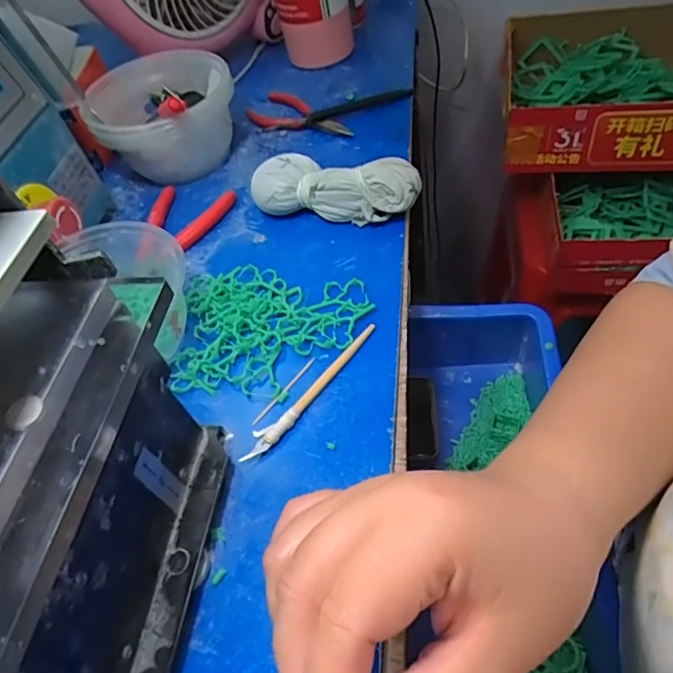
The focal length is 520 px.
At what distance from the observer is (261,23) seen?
2.020 feet

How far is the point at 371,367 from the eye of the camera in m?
0.334

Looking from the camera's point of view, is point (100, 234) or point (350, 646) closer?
point (350, 646)

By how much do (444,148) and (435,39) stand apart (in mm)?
228

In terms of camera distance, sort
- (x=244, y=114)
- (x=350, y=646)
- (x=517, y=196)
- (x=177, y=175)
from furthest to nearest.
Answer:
(x=517, y=196)
(x=244, y=114)
(x=177, y=175)
(x=350, y=646)

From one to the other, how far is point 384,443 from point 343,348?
74 millimetres

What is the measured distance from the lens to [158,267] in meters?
0.390

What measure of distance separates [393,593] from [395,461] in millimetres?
158

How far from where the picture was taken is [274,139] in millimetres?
518

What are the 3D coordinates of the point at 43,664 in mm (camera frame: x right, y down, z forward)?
(-104, 116, 183)

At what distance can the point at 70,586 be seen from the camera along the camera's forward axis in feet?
0.639

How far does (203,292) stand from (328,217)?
0.385ft

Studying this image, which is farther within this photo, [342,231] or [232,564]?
[342,231]

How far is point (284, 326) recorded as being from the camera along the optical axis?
35.9 centimetres

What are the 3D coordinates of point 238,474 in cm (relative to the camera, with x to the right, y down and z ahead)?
(-5.8, 8.1, 30.5)

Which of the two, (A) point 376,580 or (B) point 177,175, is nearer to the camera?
(A) point 376,580

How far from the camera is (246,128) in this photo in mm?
536

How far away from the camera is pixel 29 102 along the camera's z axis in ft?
1.256

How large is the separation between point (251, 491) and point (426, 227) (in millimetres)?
833

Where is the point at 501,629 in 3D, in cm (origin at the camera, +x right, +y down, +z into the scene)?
(4.8, 8.4, 14.9)

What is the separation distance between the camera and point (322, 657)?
0.142m

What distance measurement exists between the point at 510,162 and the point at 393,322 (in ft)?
1.466

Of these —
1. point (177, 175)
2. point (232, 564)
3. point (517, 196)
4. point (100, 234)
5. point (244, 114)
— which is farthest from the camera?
point (517, 196)
